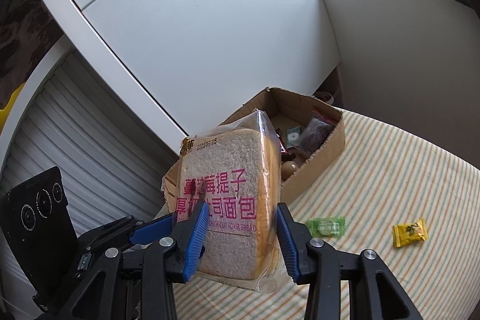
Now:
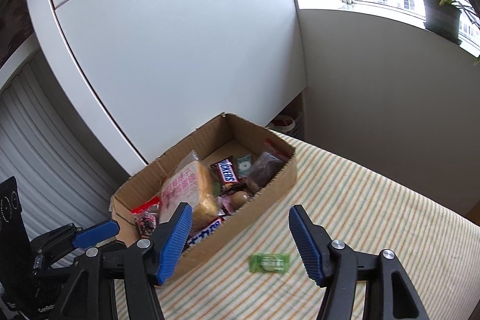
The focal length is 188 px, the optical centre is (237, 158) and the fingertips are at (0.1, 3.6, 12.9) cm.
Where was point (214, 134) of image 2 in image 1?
[261, 109]
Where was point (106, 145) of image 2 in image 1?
[154, 129]
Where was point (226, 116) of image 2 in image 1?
[270, 90]
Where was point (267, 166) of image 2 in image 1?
[317, 131]
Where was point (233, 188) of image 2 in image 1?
[282, 158]
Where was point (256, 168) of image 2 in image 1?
[307, 134]
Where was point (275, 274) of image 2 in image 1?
[332, 238]
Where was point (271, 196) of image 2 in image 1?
[324, 160]
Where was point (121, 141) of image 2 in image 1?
[170, 124]
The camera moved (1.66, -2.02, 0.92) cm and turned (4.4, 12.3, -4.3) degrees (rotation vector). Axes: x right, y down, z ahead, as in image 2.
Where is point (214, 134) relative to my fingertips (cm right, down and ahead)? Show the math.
Same point in image 1: (261, 109)
Lens distortion: small
Corrected for the turn = (261, 109) rotated by (-4.4, -12.3, 4.3) degrees = (223, 125)
Disparity in x = 223 - 214 = 9 px, too small to triangulate
Estimated depth ≈ 32.1 cm
Right of the camera = (x - centre x) · depth / focal length = (214 - 237) · 32.1 / 188 = -3.9 cm
Down from the camera = (y - centre y) · depth / focal length = (134 - 158) · 32.1 / 188 = -4.1 cm
From the fingertips = (right, down, depth) - fingertips = (-3.9, -4.1, 32.1) - (0.1, 3.6, 12.9) = (-4.0, -7.7, 19.2) cm
If I closed now, would that point be between the fingertips? no
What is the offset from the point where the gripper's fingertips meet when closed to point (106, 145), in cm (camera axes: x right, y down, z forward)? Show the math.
Same point in image 1: (154, 129)
Lens distortion: too large to triangulate
Estimated depth ≈ 25.1 cm
Right of the camera ≈ -21.4 cm
Down from the camera ≈ -2.2 cm
From the fingertips = (right, down, depth) - fingertips = (-21.4, -2.2, 25.1) - (0.1, 3.6, 12.9) = (-21.5, -5.8, 12.2) cm
If I closed now, would that point be between the fingertips? no
